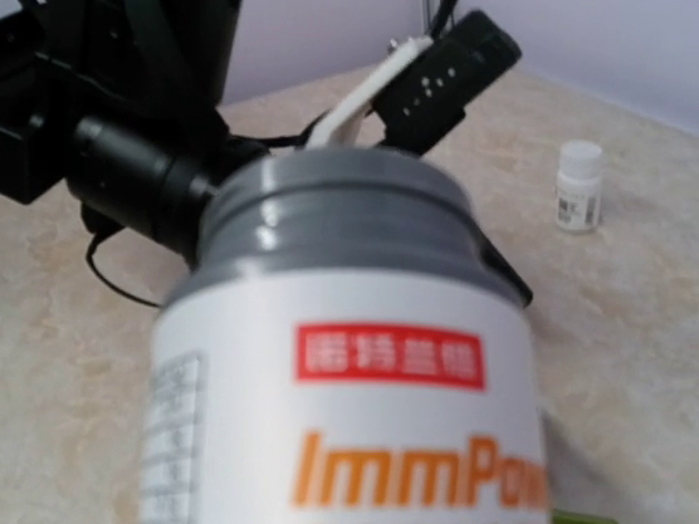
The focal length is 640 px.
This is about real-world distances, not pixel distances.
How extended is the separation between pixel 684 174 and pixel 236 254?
0.534 m

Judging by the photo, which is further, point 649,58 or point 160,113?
point 649,58

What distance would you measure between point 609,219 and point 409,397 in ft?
1.463

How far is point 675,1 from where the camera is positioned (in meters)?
0.578

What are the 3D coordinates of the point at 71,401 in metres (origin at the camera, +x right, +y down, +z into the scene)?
(-0.163, 0.081, 0.351)

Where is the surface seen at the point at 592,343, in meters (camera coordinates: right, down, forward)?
(0.139, 0.046, 0.352)

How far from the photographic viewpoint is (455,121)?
217 mm

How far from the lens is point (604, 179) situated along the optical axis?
0.513 metres

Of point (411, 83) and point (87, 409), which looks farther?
point (87, 409)

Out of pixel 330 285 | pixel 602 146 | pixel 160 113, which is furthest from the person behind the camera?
pixel 602 146

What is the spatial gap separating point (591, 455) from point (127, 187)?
242 mm

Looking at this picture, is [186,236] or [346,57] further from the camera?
[346,57]

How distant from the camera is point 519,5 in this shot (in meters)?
0.771

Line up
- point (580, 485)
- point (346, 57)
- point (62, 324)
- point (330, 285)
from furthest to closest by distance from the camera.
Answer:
point (346, 57) → point (62, 324) → point (580, 485) → point (330, 285)

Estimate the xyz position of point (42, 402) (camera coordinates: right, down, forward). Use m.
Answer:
(-0.182, 0.083, 0.352)

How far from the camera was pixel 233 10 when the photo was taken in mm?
222

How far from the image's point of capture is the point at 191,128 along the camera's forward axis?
24.1 cm

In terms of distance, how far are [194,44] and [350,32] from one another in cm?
68.6

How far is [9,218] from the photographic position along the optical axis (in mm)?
567

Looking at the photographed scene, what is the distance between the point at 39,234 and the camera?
53.1 cm

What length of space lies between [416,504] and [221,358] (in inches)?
0.93

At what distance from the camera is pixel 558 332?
0.364 metres

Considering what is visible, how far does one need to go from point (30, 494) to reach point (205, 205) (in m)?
0.185
